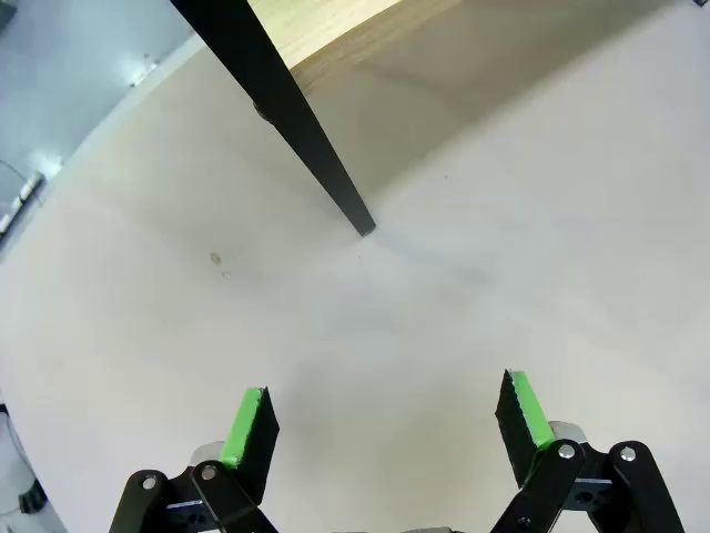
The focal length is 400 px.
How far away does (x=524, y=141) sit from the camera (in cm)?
23.4

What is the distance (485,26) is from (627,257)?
19.0cm

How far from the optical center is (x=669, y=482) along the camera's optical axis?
0.626 feet

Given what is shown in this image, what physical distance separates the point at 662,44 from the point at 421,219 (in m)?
0.27

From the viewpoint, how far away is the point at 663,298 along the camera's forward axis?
0.21 metres

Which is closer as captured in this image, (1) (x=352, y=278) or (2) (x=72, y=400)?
(1) (x=352, y=278)

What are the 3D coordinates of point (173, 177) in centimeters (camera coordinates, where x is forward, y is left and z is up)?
(26.9, 13.3, 7.0)

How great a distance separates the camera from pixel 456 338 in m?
0.23

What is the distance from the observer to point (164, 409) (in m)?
0.25

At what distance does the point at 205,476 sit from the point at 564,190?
0.793ft

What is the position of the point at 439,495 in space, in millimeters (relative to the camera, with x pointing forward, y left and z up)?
(219, -52, -137)

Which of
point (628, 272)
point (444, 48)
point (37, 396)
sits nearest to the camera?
point (628, 272)

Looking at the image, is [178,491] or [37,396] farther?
[37,396]

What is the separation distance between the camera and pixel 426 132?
0.800 feet

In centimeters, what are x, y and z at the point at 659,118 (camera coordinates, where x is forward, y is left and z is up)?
(21.9, -22.3, 11.3)

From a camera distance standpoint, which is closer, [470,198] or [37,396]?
[470,198]

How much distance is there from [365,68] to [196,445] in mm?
286

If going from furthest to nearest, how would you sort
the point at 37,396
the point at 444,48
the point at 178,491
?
1. the point at 37,396
2. the point at 444,48
3. the point at 178,491

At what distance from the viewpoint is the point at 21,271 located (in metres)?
0.29

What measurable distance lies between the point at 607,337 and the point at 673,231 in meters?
0.09

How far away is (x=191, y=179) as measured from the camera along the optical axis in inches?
10.50

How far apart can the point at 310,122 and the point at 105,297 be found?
0.25m

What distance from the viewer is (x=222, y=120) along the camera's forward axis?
0.27 meters
